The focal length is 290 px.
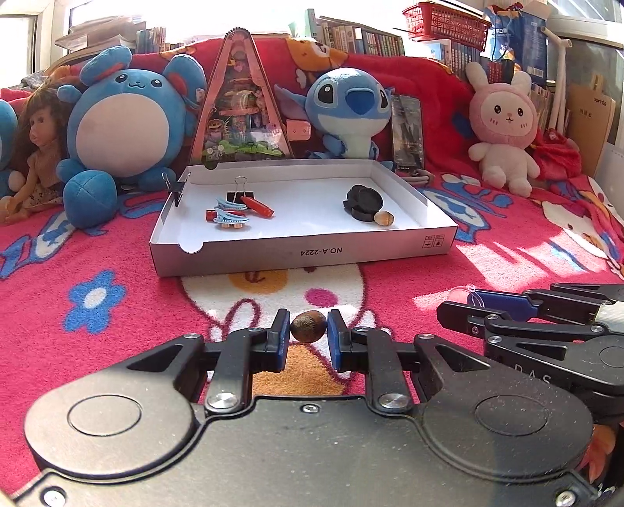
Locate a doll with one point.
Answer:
(35, 144)

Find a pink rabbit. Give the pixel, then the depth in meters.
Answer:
[503,124], 0.470 meters

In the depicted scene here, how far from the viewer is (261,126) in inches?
16.60

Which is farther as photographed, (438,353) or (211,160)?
(211,160)

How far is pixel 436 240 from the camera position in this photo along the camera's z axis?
0.281 metres

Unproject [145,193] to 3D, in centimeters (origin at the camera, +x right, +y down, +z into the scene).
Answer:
(-25.0, -7.9, 38.9)

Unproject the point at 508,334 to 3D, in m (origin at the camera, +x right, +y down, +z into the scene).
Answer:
(0.102, 0.046, 0.120)

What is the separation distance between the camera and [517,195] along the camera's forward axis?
486 millimetres

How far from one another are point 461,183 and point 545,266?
261 mm

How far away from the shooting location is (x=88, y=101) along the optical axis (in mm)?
290

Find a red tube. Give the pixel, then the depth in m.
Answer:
(257,206), 0.333 m

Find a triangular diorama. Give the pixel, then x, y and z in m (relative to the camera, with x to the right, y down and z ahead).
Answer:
[238, 109], at (-0.112, -0.212, 0.409)

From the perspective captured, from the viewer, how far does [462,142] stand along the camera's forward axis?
0.567 meters

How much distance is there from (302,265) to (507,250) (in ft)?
0.862

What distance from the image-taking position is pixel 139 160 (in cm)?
36.2

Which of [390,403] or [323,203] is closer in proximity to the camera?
[390,403]

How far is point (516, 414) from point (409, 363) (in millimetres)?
48

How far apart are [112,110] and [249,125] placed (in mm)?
216

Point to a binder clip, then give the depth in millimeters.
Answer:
(240, 192), 350 millimeters

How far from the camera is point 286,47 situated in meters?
0.454

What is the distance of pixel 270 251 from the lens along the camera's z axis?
0.798ft

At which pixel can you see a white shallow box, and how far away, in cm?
[304,249], 24.9 cm

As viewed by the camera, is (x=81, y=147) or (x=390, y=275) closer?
(x=390, y=275)
